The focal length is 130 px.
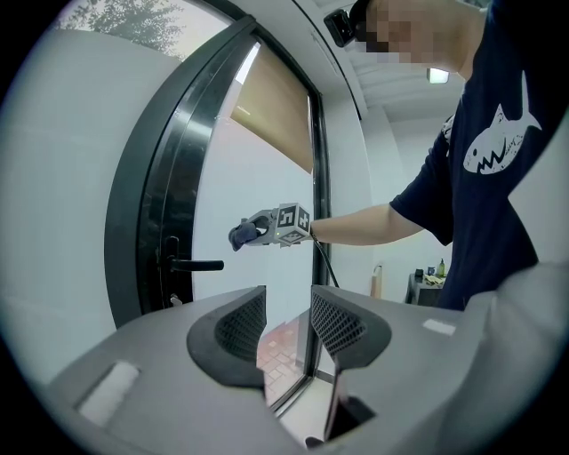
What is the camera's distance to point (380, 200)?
1.12 metres

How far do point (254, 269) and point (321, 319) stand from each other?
0.41 meters

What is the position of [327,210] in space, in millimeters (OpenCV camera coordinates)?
(290, -106, 908)

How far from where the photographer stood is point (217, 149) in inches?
14.11

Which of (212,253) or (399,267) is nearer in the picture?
(212,253)

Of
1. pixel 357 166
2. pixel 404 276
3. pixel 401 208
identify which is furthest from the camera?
pixel 404 276

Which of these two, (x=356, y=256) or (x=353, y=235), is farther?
(x=356, y=256)

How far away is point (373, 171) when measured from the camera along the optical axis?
1156 millimetres

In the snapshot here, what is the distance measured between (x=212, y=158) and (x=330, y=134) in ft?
3.22

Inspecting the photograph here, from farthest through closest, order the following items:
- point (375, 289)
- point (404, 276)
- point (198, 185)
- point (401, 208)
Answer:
point (404, 276)
point (375, 289)
point (198, 185)
point (401, 208)

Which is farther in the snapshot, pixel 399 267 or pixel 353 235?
pixel 399 267

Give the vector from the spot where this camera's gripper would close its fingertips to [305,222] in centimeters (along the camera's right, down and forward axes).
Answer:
(3.9, -6.0, 21.0)

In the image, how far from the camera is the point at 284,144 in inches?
24.01

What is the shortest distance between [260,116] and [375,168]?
1.22 meters

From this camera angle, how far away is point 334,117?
91.8 centimetres

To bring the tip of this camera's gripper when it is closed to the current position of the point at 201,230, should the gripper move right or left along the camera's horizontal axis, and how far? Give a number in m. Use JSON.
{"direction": "left", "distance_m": 0.237}

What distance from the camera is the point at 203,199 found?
33.3 cm

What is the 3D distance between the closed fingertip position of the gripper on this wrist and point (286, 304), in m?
0.61

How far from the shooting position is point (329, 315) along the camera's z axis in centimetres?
8.5

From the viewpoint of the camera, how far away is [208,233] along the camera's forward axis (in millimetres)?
344

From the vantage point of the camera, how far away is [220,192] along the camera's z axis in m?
0.38

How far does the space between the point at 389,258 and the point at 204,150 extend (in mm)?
1486

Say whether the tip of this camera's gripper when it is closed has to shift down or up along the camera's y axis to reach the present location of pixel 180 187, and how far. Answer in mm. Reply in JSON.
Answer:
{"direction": "up", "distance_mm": 145}

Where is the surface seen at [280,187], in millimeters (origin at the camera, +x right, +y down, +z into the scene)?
(-25, -171, 600)

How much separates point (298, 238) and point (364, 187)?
748 mm

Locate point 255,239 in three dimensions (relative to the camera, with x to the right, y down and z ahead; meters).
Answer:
(-0.086, 0.040, 0.373)

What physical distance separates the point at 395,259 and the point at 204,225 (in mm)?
1442
